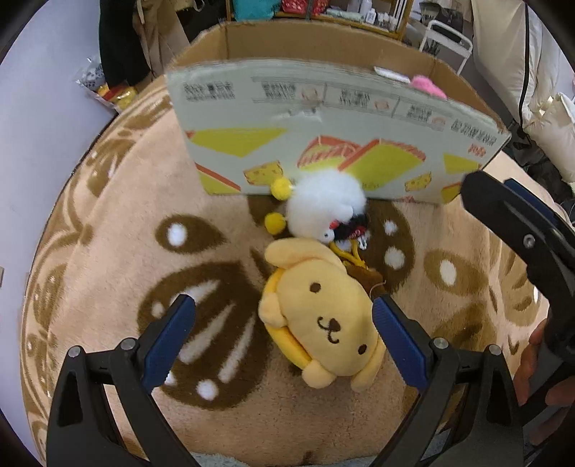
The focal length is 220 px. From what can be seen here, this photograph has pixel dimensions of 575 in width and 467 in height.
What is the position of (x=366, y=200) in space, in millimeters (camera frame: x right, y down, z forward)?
(74, -30, 188)

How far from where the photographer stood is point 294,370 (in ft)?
0.46

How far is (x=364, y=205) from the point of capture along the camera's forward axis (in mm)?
146

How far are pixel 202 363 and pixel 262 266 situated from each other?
8.8 centimetres

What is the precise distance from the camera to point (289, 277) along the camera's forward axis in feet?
0.43

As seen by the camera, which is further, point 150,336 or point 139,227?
point 139,227

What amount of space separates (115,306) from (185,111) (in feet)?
0.53

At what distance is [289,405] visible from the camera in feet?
0.42

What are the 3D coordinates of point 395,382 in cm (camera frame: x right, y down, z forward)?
(9.0, 12.0, 13.4)

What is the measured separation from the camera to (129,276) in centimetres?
15.1

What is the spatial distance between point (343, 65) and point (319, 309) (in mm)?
239

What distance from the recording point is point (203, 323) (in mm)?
144

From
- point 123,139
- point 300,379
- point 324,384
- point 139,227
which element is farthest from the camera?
point 123,139

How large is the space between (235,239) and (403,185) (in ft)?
0.47

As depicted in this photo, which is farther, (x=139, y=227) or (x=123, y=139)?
(x=123, y=139)

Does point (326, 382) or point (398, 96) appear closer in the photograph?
point (398, 96)

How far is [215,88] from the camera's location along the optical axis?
0.288 feet

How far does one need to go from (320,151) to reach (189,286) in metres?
0.13

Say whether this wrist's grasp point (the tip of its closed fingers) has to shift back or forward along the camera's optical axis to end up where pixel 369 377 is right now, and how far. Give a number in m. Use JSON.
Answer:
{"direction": "back", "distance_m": 0.019}

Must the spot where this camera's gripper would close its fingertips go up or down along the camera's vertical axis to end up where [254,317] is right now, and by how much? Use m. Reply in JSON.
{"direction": "down", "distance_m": 0.025}

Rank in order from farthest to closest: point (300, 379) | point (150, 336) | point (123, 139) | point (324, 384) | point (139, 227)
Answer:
point (123, 139), point (139, 227), point (300, 379), point (324, 384), point (150, 336)

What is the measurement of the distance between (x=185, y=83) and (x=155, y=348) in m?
0.12

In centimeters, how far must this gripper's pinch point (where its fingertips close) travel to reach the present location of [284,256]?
2.3

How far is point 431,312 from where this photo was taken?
15.5cm

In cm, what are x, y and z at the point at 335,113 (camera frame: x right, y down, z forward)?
(2.7, -6.5, 10.4)

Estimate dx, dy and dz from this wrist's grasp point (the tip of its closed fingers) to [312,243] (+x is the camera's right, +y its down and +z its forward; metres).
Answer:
(0.019, -0.028, 0.019)

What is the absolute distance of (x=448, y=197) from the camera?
0.18 meters
